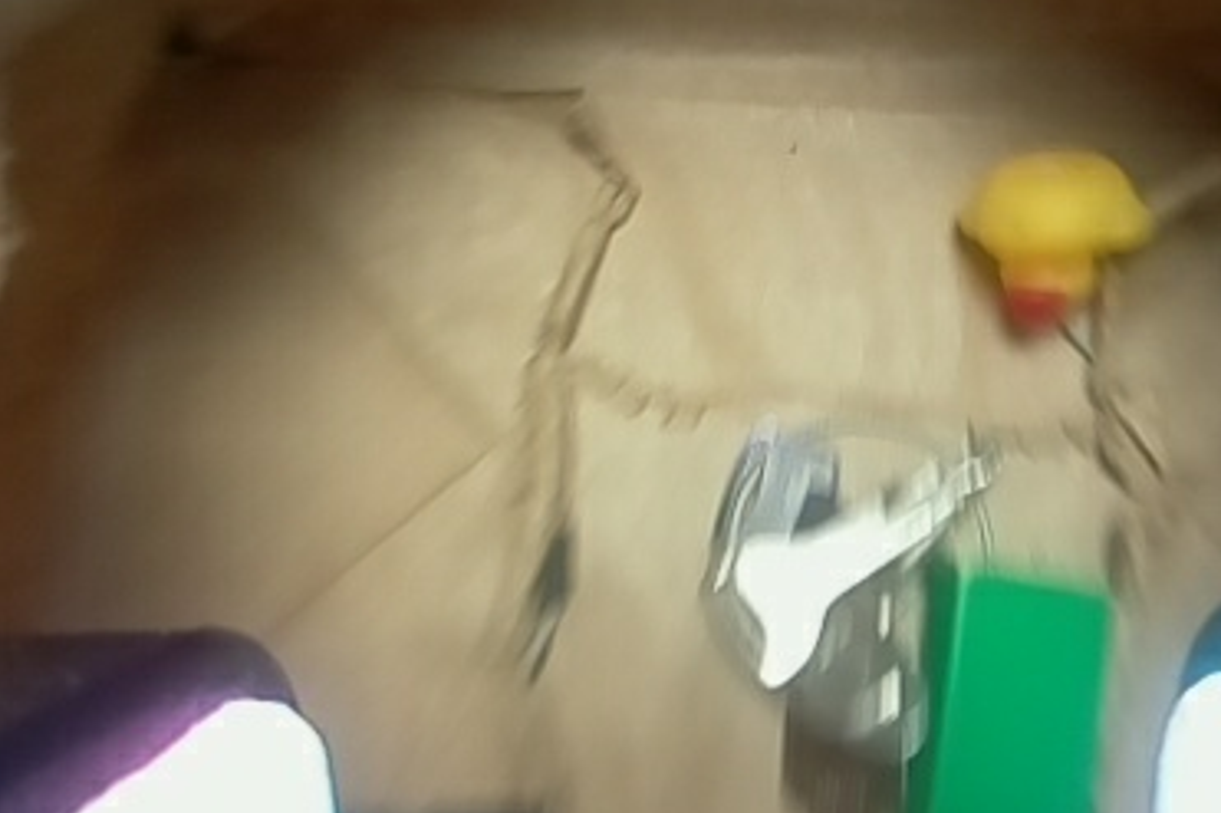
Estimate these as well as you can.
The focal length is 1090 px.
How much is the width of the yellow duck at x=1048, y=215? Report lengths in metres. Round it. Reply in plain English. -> The width of the yellow duck at x=1048, y=215 is 0.03 m.
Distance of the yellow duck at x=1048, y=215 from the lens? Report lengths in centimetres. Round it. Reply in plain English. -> In camera coordinates, the yellow duck at x=1048, y=215 has a depth of 20 cm.
